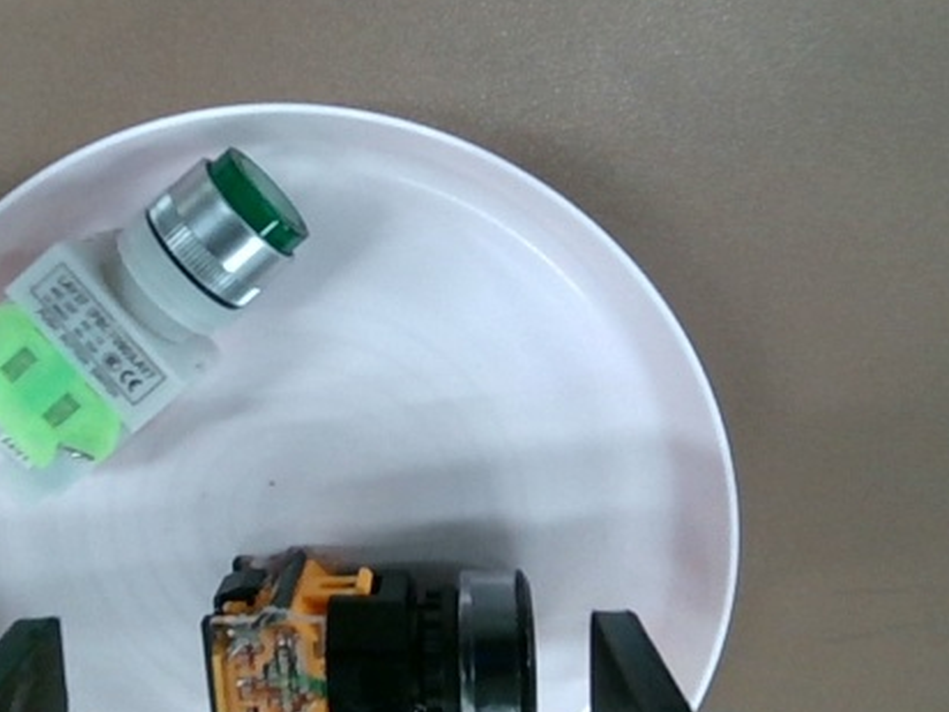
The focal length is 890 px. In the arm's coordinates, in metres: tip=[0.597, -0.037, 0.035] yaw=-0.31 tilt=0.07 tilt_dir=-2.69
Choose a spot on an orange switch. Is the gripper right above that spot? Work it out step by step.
Orange switch: at (362, 655)
Spot straight below the gripper: (340, 561)
Offset right in the picture ≈ 0.005 m
Offset up in the picture ≈ -0.012 m
Picture right, in the arm's axes = (cos(yaw), sin(yaw)) = (cos(-0.31), sin(-0.31)) = (0.952, -0.305)
Picture up, in the arm's axes = (-sin(yaw), cos(yaw)) = (0.305, 0.952)
Move = offset right * picture right + offset up * picture up = 0.005 * (0.952, -0.305) + (-0.012) * (0.305, 0.952) = (0.001, -0.013) m
Goal = tip + move = (0.597, -0.037) + (0.001, -0.013) = (0.598, -0.050) m
Length of the move = sqrt(0.001^2 + (-0.013)^2) = 0.013 m
Lined up (within 0.02 m)? 0.013 < 0.02, so yes
